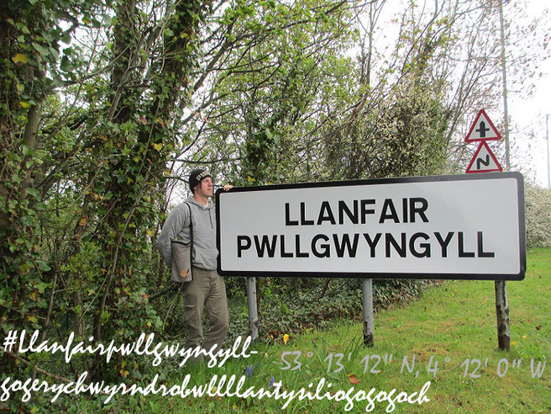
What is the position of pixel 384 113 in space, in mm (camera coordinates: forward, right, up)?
(8140, 2274, 1957)

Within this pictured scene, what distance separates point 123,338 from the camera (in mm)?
3043

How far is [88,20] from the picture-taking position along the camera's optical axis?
2639mm

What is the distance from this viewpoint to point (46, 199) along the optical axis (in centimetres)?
317

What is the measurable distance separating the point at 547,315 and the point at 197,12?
21.3ft

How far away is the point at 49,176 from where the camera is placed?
2.82 metres

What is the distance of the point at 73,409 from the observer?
256 centimetres

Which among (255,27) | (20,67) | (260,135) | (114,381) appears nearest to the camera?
(20,67)

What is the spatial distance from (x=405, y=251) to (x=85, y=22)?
2773 mm

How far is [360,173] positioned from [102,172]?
18.8 feet

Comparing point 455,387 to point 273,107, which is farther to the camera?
point 273,107

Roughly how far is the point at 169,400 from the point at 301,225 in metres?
1.60

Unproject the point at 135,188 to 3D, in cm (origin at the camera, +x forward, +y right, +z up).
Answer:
(314, -113, 15)

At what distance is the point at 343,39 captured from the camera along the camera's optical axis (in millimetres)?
9039

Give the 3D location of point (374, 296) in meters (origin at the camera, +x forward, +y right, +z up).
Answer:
(7.02, 1.78, -1.61)

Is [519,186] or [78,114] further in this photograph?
[78,114]

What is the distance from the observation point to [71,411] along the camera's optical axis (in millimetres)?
2555

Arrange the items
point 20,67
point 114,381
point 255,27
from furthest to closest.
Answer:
point 255,27 > point 114,381 > point 20,67

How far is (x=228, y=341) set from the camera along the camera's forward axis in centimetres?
536

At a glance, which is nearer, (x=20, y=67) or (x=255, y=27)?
(x=20, y=67)

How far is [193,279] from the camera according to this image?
11.7 ft

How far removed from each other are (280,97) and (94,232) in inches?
102

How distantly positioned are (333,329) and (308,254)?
302 centimetres
